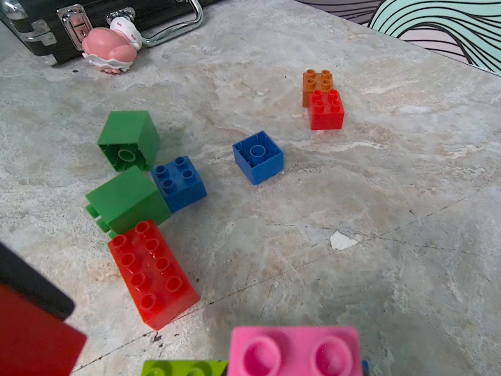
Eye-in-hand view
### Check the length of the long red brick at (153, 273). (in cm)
About 6.7 centimeters

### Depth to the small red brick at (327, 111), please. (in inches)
About 10.9 inches

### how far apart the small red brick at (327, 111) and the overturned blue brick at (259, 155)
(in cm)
About 8.8 centimeters

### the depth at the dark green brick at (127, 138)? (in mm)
About 234 millimeters

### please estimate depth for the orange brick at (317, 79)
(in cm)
About 31.1 centimeters

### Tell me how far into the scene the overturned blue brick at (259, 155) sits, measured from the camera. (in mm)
About 239 millimeters

